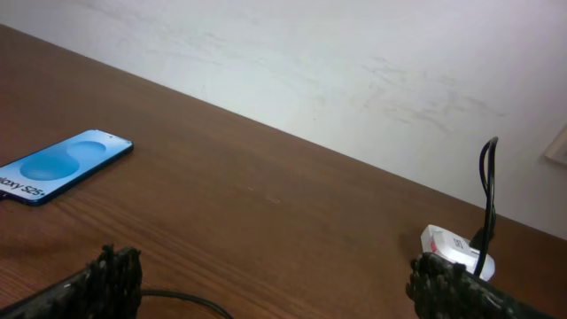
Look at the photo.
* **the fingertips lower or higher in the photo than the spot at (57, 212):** Lower
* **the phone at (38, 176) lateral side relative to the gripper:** Left
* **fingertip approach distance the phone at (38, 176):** 21 cm
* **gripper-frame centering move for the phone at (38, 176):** 27 cm to the left, then 8 cm down
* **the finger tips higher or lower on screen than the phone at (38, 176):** Lower
